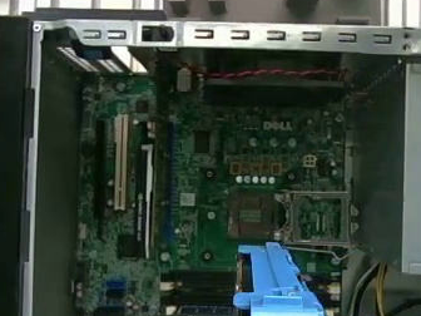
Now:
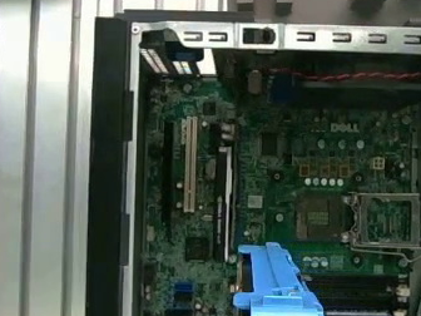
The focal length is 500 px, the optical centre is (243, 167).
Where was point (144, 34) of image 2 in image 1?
[48, 32]
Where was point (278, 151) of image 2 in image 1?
[211, 149]
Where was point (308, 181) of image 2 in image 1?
[240, 179]
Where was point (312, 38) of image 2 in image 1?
[210, 35]
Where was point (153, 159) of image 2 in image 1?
[86, 157]
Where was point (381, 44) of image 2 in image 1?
[280, 41]
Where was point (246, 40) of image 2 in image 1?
[144, 38]
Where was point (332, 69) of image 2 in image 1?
[236, 66]
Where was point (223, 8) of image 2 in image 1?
[159, 6]
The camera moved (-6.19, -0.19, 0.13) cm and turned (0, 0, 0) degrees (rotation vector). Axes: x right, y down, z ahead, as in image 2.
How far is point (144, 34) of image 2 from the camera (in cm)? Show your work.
Match in image 1: (48, 32)
Lens distortion: small
With the camera's turn undone = (48, 32) rotated by (0, 0, 0) degrees = (48, 32)
Shift in x = 48 − 144 = -96 px
Pixels from centre = 48 − 243 = -195 px
Depth = (focal length × move right − pixels from centre × move ahead) ÷ shift = (500 × (-6.19) − (-195) × 0.13) ÷ (-96) = (-3095 − (-25.35)) ÷ (-96) = -3069.65 ÷ (-96) = 32.0 cm
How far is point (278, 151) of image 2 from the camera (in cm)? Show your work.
Match in image 1: (211, 149)
Lens distortion: small
With the camera's turn undone = (211, 149) rotated by (0, 0, 0) degrees = (211, 149)
Shift in x = 211 − 278 = -67 px
Pixels from centre = 211 − 243 = -32 px
Depth = (focal length × move right − pixels from centre × move ahead) ÷ shift = (500 × (-6.19) − (-32) × 0.13) ÷ (-67) = (-3095 − (-4.16)) ÷ (-67) = -3090.84 ÷ (-67) = 46.1 cm
